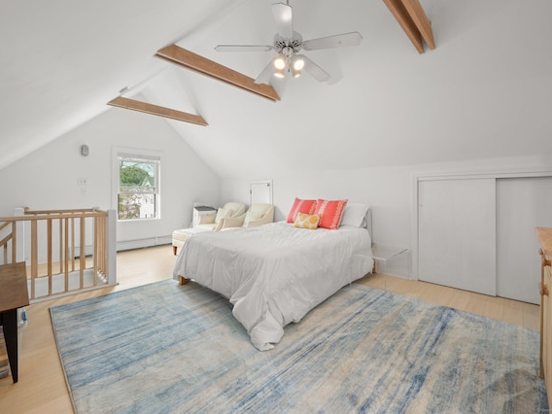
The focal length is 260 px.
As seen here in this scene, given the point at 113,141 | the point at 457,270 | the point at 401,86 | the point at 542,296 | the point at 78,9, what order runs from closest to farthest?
the point at 78,9 < the point at 542,296 < the point at 401,86 < the point at 457,270 < the point at 113,141

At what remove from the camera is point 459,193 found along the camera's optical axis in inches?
123

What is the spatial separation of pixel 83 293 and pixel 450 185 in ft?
14.6

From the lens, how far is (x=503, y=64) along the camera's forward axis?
208 centimetres

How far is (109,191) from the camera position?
485cm

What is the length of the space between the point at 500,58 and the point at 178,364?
3.28 m

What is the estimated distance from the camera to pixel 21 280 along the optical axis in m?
1.89

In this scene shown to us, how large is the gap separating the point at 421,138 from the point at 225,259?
257 cm

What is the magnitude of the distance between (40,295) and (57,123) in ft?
6.13

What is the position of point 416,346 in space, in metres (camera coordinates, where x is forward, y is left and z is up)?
(1.96, -1.04, -1.04)

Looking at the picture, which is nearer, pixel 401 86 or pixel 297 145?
pixel 401 86

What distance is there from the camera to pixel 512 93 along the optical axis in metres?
2.25

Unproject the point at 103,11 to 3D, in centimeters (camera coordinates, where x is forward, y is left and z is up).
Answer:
(104, 68, 77)

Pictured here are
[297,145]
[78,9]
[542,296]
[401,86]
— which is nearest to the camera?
[78,9]

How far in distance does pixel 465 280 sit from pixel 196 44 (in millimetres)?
4070

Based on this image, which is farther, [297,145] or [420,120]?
[297,145]

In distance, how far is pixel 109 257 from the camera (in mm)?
3163

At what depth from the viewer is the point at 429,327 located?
221cm

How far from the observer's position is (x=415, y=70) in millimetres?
2421

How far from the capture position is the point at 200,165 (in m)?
6.15

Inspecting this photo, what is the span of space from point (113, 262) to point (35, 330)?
3.44 ft

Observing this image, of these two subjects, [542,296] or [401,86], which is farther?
[401,86]

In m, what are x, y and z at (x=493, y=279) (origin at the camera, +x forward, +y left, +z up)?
(2.90, -2.39, -0.80)
